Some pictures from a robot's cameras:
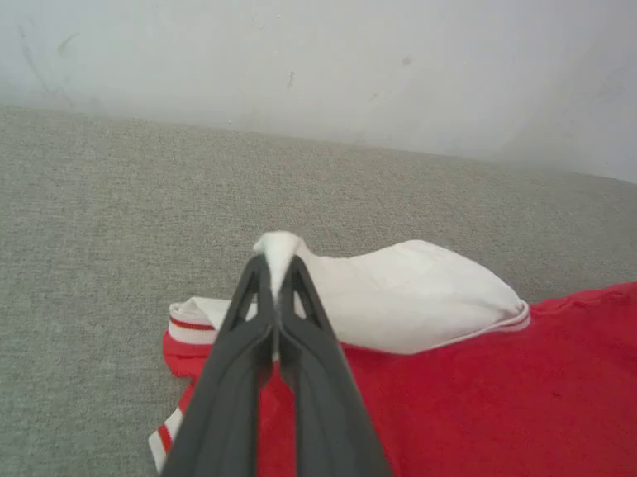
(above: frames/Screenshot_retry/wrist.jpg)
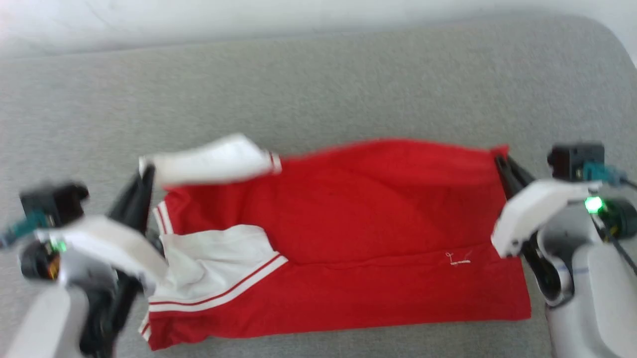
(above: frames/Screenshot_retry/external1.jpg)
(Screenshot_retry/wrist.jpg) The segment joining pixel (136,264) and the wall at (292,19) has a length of 299 mm.
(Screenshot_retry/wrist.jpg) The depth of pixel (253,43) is 396 mm.
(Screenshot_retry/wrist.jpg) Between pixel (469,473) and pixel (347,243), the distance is 138 mm.
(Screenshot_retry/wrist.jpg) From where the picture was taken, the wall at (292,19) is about 385 mm away.
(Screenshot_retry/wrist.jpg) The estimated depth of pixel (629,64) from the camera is 519 mm.
